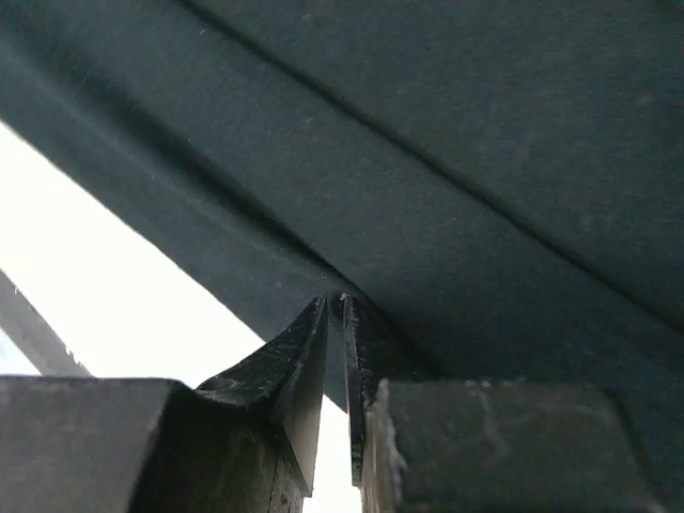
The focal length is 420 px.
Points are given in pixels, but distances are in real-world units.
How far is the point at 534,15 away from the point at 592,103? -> 2.2 centimeters
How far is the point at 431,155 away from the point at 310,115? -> 3.9 centimeters
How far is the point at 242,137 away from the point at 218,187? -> 2.5 centimeters
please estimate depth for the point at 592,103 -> 8.7 centimeters
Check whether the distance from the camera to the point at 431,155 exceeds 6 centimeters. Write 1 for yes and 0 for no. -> 1
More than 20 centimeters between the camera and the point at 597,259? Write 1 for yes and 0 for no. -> 0
